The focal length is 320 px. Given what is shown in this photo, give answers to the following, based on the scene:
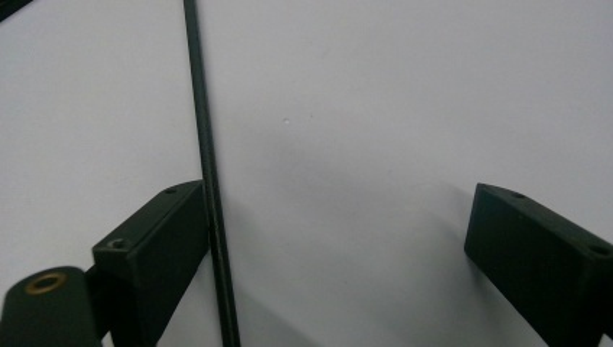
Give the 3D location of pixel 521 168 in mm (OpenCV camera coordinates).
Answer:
(82, -2, 119)

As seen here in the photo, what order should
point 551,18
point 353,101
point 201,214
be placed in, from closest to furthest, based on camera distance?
point 201,214
point 353,101
point 551,18

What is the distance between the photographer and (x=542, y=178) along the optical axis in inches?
4.65

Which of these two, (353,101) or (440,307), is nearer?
(440,307)

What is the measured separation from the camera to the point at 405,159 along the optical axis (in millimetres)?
118

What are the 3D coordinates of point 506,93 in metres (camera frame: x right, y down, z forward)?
(0.085, -0.034, 0.132)

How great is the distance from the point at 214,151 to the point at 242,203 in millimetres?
24

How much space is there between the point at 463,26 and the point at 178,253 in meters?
0.16

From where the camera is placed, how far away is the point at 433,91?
131mm

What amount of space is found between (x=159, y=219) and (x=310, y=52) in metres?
0.10

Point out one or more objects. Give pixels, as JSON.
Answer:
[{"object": "rod", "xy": [210, 180]}]

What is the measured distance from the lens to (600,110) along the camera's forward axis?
0.13m

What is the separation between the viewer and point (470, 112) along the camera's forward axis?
127mm

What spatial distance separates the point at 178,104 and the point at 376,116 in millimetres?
80

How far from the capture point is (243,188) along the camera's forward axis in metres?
0.11

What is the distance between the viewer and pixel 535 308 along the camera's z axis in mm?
68

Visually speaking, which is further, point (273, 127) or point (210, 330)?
point (273, 127)

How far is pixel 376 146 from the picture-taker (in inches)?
4.74
